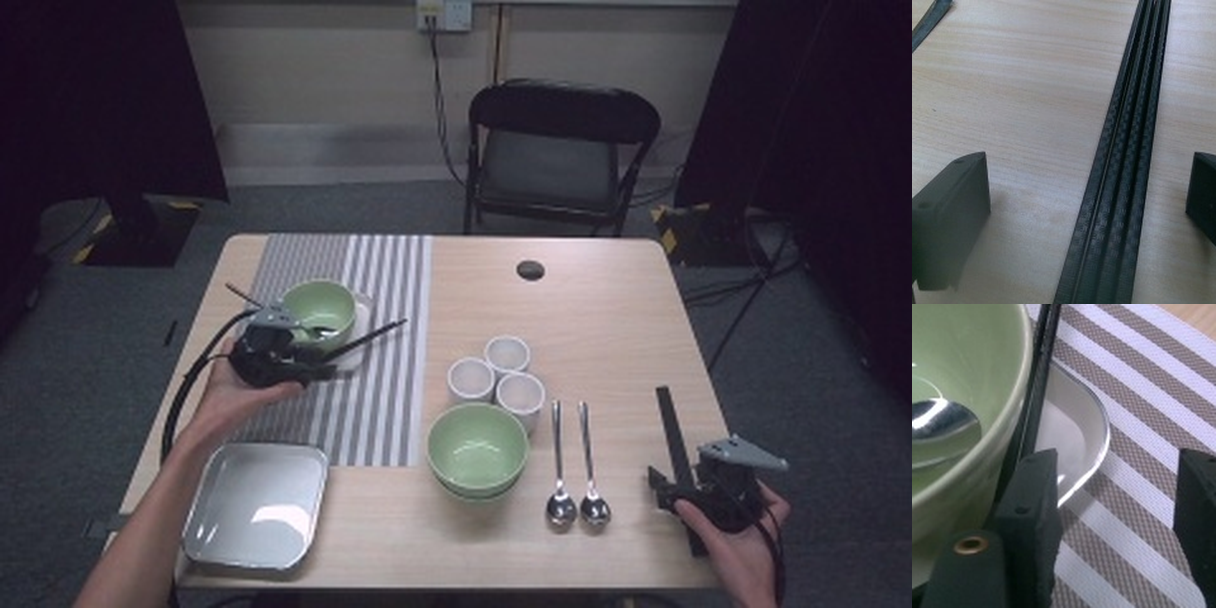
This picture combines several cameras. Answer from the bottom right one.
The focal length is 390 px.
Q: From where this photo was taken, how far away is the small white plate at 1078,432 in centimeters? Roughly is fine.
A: 18cm.
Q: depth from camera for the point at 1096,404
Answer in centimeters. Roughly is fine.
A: 16cm.
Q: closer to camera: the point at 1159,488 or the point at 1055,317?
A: The point at 1159,488.
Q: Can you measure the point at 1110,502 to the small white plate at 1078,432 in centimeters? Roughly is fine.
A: 4cm.
